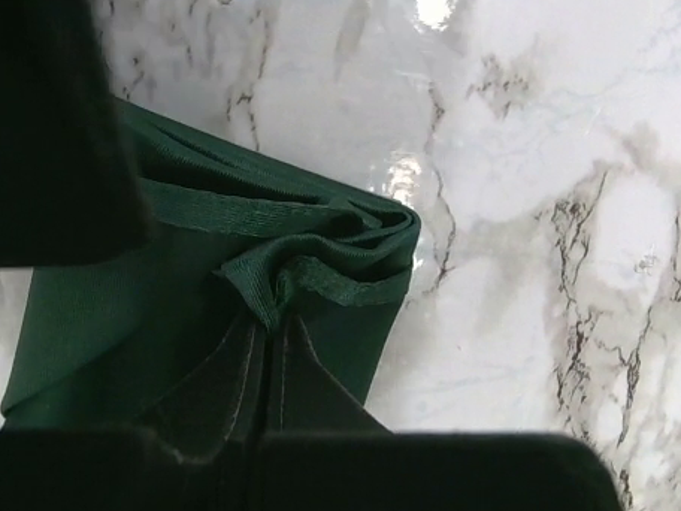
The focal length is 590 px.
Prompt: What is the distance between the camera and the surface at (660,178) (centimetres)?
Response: ~16.9 centimetres

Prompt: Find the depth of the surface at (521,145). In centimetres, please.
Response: ~16.0 centimetres

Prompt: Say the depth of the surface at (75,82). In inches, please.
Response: ~2.3 inches

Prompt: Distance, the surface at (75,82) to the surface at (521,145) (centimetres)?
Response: ~12.6 centimetres

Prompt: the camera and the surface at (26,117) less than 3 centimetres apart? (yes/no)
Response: no

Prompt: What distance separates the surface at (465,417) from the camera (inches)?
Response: ~7.1 inches

